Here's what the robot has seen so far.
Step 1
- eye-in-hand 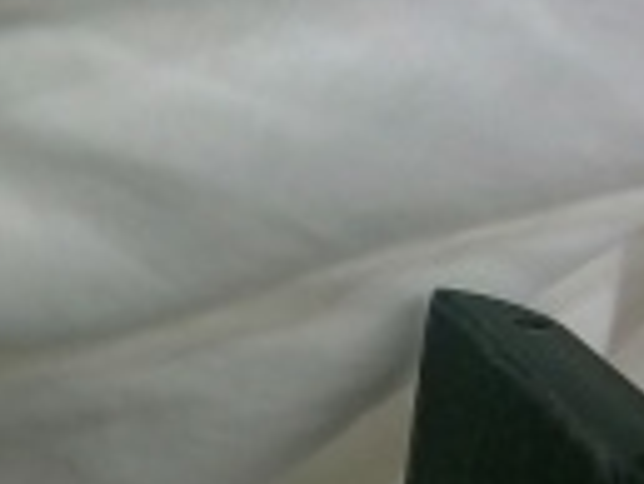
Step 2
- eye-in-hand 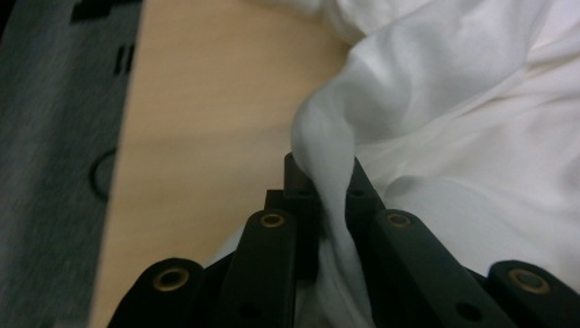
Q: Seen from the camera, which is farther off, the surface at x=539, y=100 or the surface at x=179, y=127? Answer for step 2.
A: surface at x=179, y=127
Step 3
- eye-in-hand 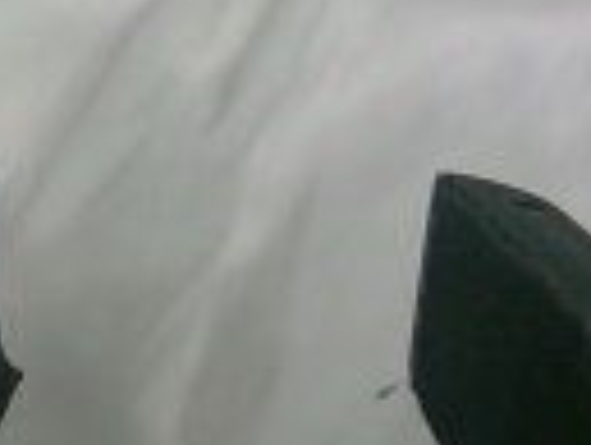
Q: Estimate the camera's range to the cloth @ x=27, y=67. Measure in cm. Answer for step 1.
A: 15.2
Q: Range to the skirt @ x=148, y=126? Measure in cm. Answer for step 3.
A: 20.2
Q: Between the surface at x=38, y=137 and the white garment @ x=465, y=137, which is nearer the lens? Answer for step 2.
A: white garment @ x=465, y=137
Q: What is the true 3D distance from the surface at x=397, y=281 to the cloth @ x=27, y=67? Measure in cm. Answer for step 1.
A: 6.0
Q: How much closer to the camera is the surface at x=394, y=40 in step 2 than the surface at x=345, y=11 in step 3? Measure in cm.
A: 9.9
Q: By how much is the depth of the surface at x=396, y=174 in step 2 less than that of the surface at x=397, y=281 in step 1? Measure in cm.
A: 3.8
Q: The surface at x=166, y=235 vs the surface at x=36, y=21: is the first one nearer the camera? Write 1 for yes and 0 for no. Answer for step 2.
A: 1
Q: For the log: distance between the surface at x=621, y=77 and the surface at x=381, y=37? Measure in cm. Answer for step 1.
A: 3.2
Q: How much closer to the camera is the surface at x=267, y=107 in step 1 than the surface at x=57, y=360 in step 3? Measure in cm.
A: 2.7
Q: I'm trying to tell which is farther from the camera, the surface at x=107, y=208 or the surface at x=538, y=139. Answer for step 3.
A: surface at x=538, y=139
